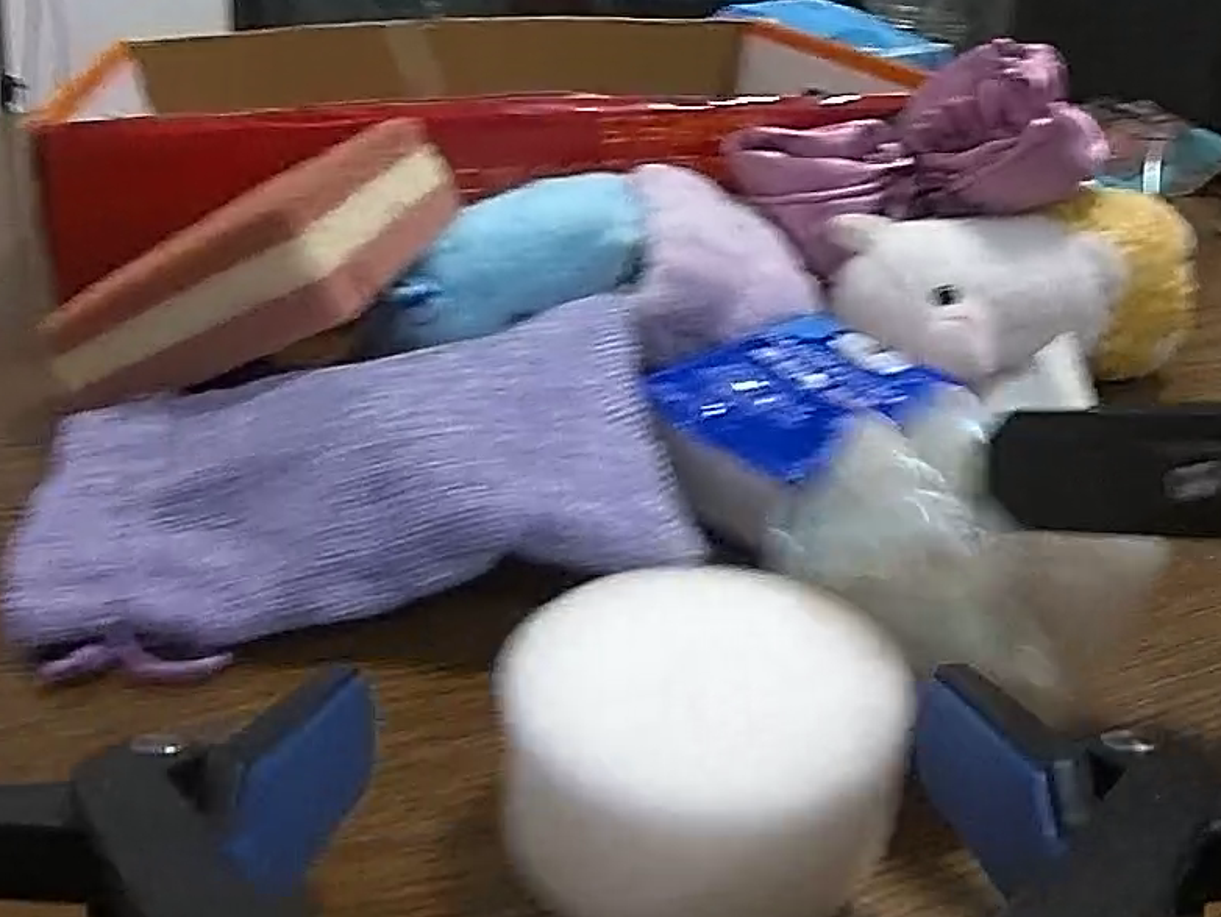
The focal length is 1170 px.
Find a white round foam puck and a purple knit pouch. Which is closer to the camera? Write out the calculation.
White round foam puck: pixel (711, 735), depth ≈ 13.8 cm
Purple knit pouch: pixel (181, 530), depth ≈ 21.8 cm
Depths: 13.8 < 21.8
Closer: white round foam puck
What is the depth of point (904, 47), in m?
0.665
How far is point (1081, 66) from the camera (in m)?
0.733
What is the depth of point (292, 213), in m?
0.248
